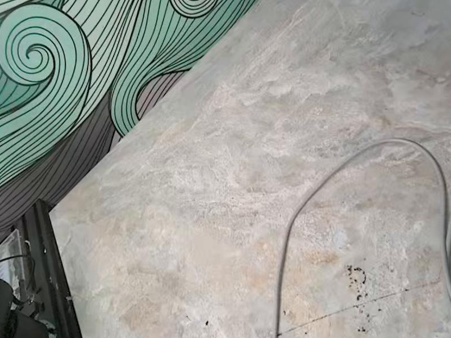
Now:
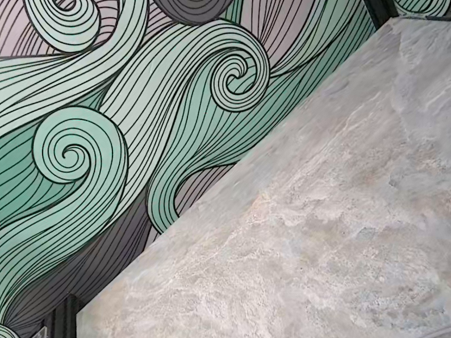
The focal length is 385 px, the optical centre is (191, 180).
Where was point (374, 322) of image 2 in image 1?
[321, 156]
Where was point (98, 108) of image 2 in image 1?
[61, 6]
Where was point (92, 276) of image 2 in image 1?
[60, 179]
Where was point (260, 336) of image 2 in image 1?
[229, 187]
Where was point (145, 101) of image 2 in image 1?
[106, 3]
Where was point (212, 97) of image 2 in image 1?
[170, 1]
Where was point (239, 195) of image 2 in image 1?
[200, 89]
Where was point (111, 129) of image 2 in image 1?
[74, 29]
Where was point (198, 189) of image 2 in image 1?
[158, 93]
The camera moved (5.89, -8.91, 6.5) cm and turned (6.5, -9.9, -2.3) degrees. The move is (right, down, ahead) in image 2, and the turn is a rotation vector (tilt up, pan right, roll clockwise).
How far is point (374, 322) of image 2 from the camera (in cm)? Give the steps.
In image 1: (321, 156)
Lens distortion: small, but non-square pixels can throw off triangulation
Depth by eye ≈ 34.5 cm
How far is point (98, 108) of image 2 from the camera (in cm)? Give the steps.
In image 1: (61, 6)
Lens distortion: small, but non-square pixels can throw off triangulation
Depth by eye ≈ 61.4 cm
